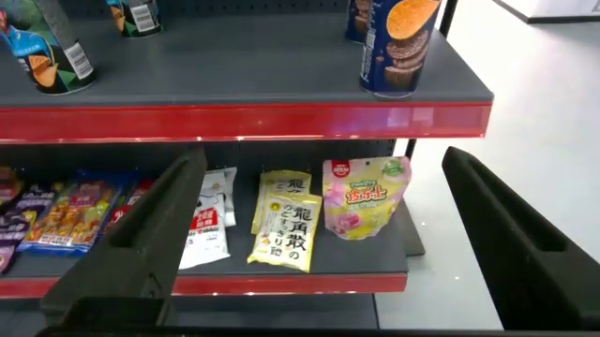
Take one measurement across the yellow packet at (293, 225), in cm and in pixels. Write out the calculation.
Real size: about 12.0 cm
Edges: (263, 220), (315, 230)
Size in pixels = sqrt((315 - 263)^2 + (230 - 220)^2) = 53 px
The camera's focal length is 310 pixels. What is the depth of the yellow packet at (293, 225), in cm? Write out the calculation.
Depth = focal length * real size / size in pixels = 310 * 12.0 / 53 = 70.2 cm
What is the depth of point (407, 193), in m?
1.445
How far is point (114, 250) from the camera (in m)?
0.077
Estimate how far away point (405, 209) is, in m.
1.335
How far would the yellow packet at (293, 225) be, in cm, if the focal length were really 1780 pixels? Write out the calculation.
Depth = focal length * real size / size in pixels = 1780 * 12.0 / 53 = 403.0 cm
